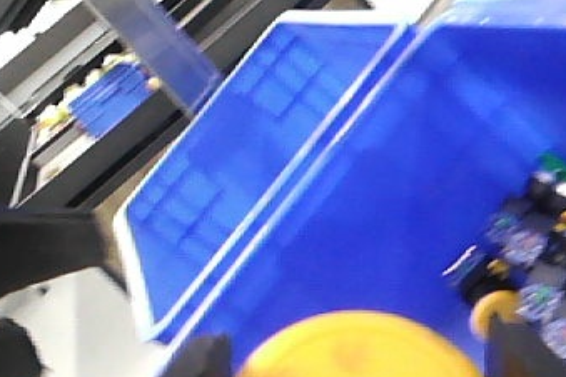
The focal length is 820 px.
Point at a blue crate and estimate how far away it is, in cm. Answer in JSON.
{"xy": [202, 202], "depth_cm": 102.3}
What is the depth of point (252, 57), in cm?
101.2
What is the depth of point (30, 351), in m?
0.298
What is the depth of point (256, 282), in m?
0.568
